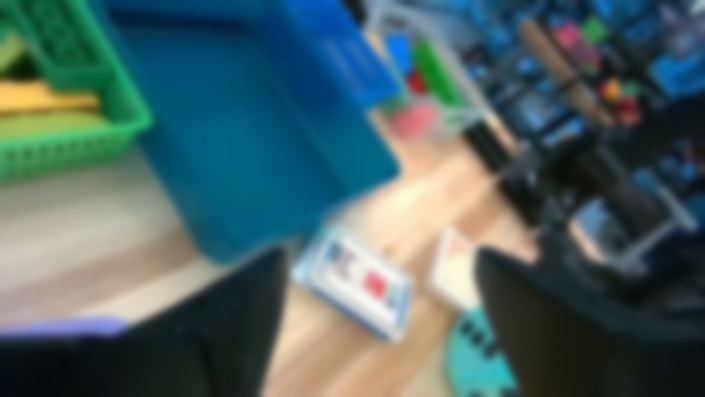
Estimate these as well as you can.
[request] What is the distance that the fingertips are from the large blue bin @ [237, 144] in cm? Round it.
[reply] ~26 cm.
